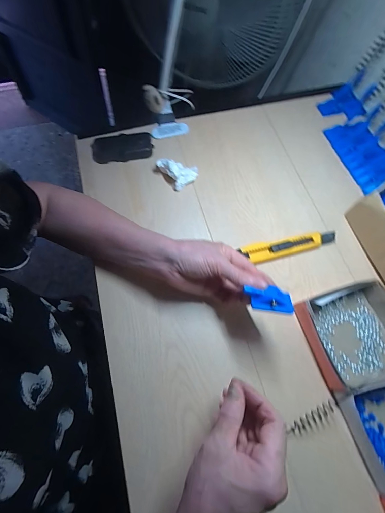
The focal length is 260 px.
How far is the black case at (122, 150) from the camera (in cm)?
48.7
